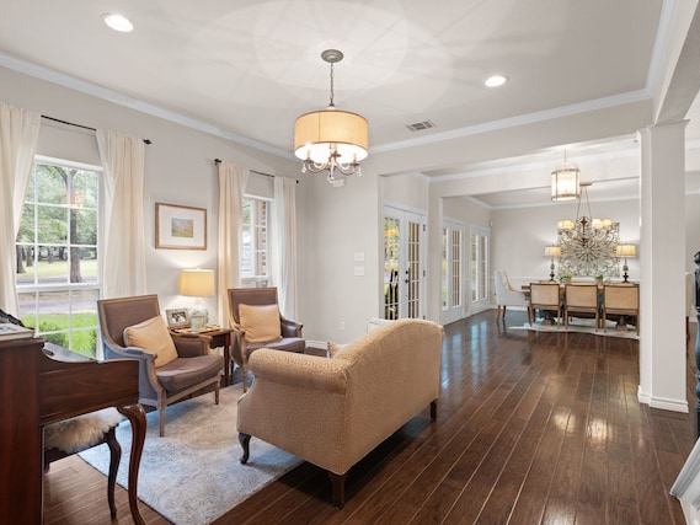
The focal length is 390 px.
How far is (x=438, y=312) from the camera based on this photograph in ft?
23.4

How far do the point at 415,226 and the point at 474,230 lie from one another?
136 inches

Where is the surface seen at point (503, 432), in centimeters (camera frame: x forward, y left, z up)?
(291, -115, -128)

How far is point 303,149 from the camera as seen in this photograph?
112 inches

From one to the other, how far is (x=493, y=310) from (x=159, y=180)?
875 cm

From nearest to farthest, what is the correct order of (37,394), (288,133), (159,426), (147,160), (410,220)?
(37,394)
(159,426)
(147,160)
(288,133)
(410,220)

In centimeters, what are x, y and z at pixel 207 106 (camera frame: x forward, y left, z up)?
(382, 143, 156)

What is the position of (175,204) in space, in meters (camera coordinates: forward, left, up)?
(4.03, 1.84, 0.61)

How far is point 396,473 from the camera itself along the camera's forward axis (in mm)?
2339

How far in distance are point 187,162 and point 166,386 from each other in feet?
8.04

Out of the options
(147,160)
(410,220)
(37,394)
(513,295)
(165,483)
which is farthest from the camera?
(513,295)

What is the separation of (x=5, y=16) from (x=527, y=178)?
6.21 meters

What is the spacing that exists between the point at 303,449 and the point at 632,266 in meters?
10.1

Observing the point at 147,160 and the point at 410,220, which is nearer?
the point at 147,160

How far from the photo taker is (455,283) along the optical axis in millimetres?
8513

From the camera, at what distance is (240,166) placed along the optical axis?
467 centimetres

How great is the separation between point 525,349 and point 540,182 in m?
2.57

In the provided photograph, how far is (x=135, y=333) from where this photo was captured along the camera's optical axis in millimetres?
3006

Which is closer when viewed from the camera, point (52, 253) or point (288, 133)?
point (52, 253)

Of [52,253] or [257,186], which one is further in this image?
[257,186]

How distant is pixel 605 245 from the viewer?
30.6 feet

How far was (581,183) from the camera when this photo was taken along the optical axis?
216 inches

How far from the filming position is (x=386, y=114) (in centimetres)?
401
